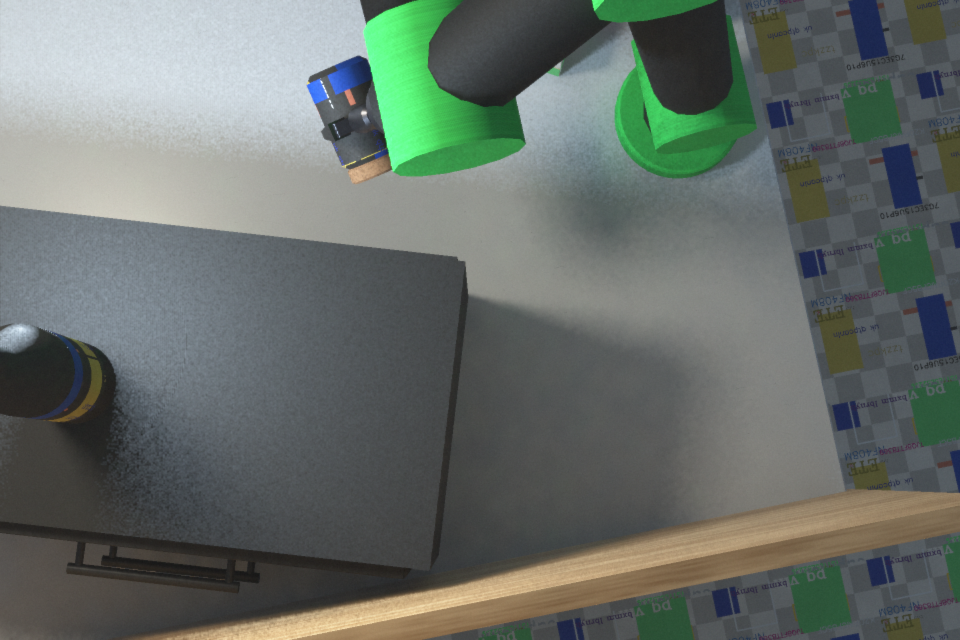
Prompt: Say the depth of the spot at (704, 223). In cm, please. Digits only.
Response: 181

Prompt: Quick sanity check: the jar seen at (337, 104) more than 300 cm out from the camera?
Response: No.

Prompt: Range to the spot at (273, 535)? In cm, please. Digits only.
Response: 148

